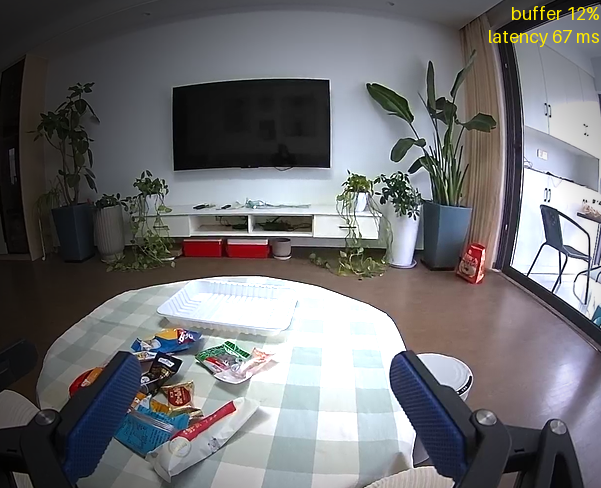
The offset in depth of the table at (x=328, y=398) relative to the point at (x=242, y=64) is -177 cm.
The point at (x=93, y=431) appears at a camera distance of 6 cm.
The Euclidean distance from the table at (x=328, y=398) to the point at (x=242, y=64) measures 250 cm.
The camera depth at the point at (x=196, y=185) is 242 cm.
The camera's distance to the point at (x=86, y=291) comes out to 176 cm.
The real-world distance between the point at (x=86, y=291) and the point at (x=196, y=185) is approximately 124 cm.
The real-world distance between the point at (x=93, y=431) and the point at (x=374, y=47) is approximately 278 cm.
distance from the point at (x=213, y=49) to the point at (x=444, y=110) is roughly 193 cm
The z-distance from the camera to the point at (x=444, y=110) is 206 cm.
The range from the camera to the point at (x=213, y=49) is 211 cm.
